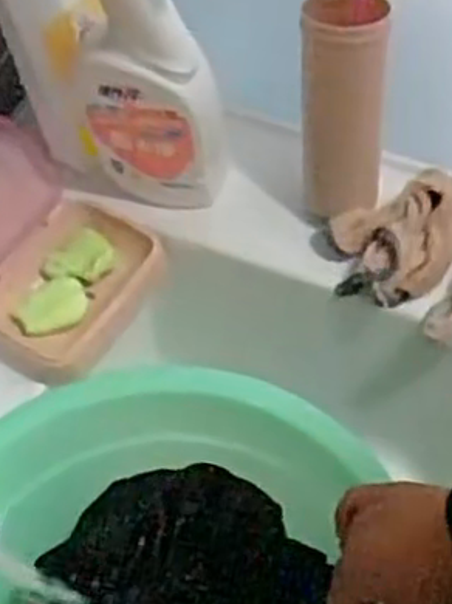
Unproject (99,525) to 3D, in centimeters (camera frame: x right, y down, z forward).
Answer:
(-8.6, 15.3, 67.8)

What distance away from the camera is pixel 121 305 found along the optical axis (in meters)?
0.688

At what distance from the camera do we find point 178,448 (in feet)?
2.265

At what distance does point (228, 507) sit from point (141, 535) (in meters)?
0.064

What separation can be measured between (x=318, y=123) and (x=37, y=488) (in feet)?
1.030

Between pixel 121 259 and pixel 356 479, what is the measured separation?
0.761 feet

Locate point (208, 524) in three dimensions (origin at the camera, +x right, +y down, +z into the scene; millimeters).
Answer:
(-12, 155, 688)

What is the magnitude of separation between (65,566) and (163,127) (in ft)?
0.979

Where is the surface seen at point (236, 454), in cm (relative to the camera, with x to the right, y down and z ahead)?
(0.8, 10.7, 69.1)

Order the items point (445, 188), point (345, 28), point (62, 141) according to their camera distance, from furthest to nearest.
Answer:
1. point (62, 141)
2. point (445, 188)
3. point (345, 28)

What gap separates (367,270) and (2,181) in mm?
279

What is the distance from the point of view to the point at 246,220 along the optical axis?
74.7cm

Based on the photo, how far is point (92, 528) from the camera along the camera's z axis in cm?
67.8

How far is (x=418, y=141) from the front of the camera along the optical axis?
71.2 cm

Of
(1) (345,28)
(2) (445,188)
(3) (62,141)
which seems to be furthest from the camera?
(3) (62,141)

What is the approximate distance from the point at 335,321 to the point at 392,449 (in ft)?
0.344

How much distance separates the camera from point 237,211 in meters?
0.751

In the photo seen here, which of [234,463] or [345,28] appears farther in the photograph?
[234,463]

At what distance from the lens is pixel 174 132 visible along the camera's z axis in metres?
0.668

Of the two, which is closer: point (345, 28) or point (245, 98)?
point (345, 28)

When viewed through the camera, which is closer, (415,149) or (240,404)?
(240,404)

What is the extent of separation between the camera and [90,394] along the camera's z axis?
0.655 meters

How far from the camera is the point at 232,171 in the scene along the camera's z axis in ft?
2.462
